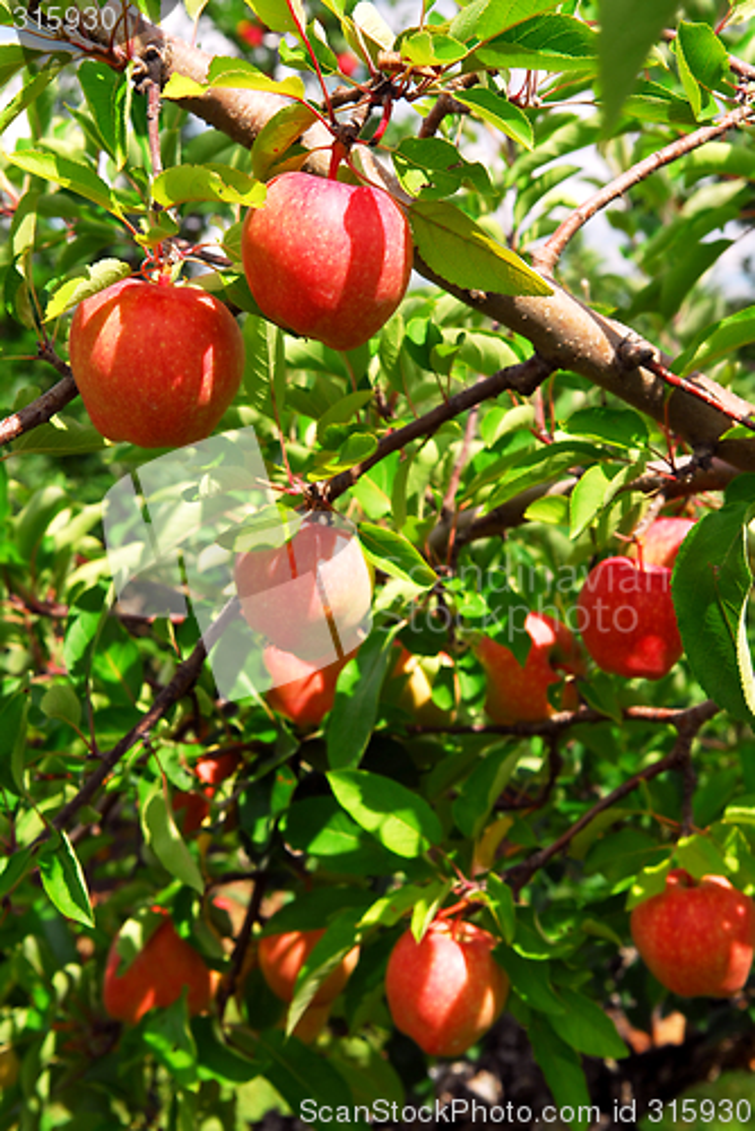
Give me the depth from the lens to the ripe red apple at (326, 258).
Around 21.0 in
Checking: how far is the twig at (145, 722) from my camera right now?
Around 30.4 in
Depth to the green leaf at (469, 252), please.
Around 21.4 in
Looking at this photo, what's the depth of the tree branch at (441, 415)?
Around 26.8 in
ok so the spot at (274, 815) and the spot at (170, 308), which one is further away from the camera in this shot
The spot at (274, 815)
